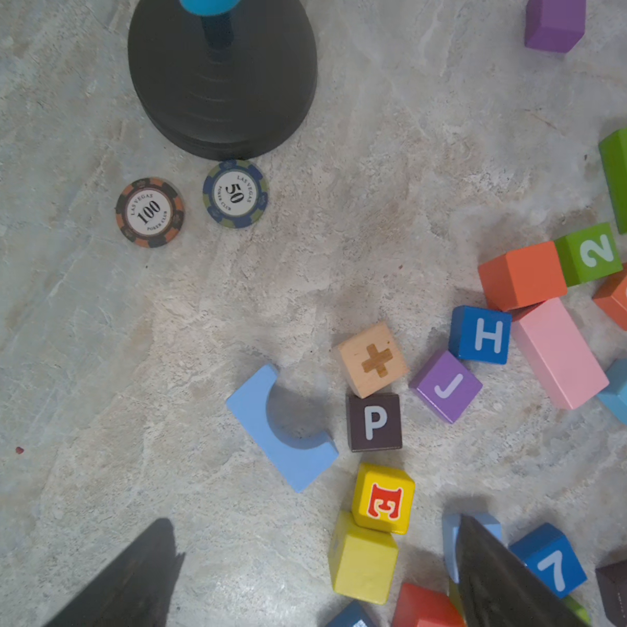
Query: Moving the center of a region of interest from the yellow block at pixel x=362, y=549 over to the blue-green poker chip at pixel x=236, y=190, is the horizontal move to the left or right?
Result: left
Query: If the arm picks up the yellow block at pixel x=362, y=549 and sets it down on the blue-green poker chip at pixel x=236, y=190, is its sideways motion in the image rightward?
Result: no
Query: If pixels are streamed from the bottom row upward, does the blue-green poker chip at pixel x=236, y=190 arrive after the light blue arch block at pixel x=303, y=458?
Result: yes
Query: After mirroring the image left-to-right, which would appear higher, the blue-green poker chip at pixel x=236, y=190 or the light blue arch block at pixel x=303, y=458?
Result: the blue-green poker chip
